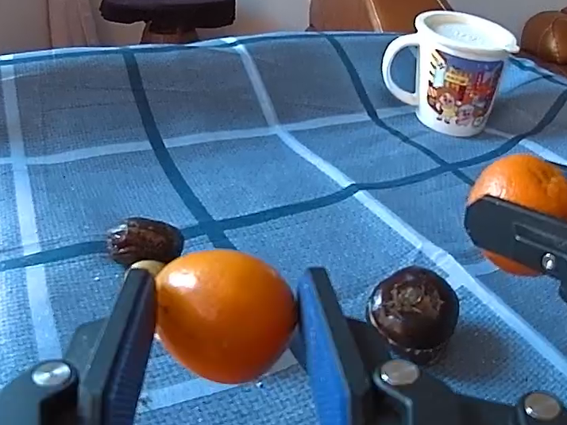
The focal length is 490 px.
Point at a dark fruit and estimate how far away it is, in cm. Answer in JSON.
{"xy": [136, 240], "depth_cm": 22.7}
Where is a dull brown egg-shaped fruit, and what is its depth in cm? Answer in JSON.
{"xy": [414, 308], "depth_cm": 19.3}
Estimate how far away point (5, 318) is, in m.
0.205
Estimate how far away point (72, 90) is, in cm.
37.2
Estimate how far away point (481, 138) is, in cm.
41.6
